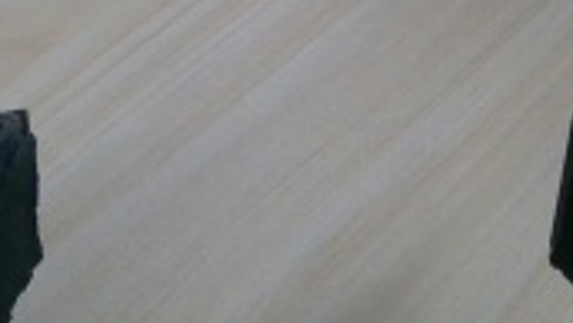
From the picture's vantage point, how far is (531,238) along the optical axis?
18.3cm

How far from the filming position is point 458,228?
181 millimetres

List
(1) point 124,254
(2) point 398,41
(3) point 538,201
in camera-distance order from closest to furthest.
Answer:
1. (1) point 124,254
2. (3) point 538,201
3. (2) point 398,41

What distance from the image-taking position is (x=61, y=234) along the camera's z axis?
166 mm

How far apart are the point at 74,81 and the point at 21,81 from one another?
14mm

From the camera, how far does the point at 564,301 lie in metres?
0.175

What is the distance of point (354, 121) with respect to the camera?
195 mm

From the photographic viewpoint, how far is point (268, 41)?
0.677ft

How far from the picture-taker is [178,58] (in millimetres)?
198

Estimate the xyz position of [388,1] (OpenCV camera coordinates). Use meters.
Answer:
(0.031, -0.049, 0.221)

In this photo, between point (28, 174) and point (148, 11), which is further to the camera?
point (148, 11)

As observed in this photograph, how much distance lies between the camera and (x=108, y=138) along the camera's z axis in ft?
0.596

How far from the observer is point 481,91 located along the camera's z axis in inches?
8.13

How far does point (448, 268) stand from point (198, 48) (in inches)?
3.48

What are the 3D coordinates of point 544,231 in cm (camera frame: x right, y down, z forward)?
(6.3, 1.7, 18.4)

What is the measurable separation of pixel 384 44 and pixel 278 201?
63 mm

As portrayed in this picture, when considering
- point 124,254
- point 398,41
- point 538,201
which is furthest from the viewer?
point 398,41

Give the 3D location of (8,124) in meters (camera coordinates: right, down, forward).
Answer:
(-0.036, -0.005, 0.092)

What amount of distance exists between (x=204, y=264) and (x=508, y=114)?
0.311 feet

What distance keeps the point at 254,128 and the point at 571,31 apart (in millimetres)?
106

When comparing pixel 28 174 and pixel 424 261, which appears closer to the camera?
pixel 28 174

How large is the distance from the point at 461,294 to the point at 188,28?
0.336ft

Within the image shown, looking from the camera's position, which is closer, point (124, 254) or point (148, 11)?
point (124, 254)
